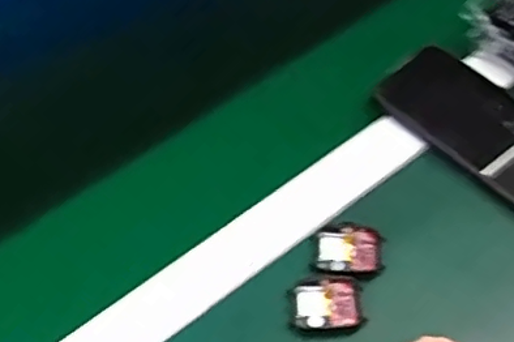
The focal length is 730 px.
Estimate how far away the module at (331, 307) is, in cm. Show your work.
Opposite edges: (292, 304), (360, 304)
Physical span ≈ 4.3 cm
Span in pixels = 360 - 292 = 68 px
Depth = focal length × physical span / span in pixels = 730 × 4.3 / 68 = 46.2 cm
